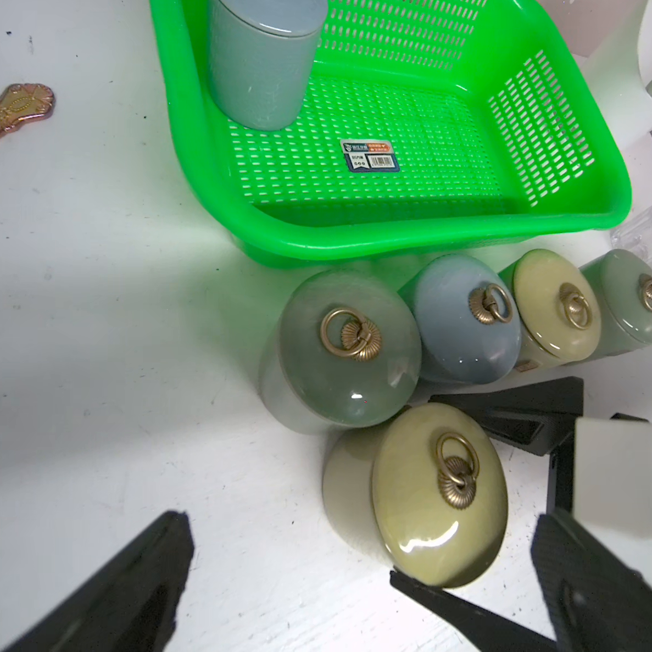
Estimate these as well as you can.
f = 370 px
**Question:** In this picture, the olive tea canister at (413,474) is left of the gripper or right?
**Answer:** right

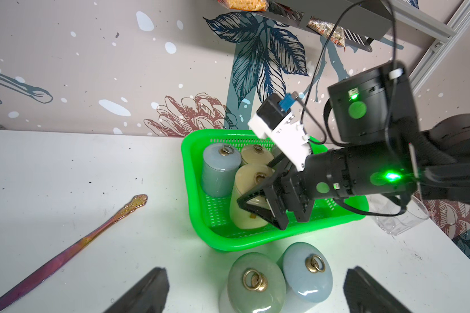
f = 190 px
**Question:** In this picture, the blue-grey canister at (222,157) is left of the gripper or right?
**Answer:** left

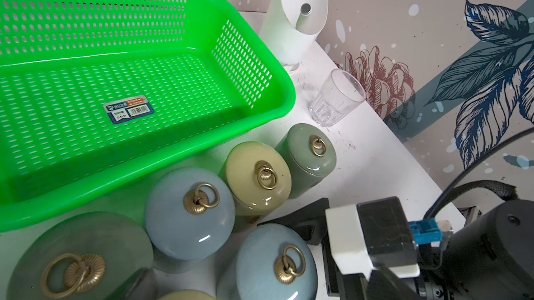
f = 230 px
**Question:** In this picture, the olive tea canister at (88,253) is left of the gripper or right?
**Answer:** left

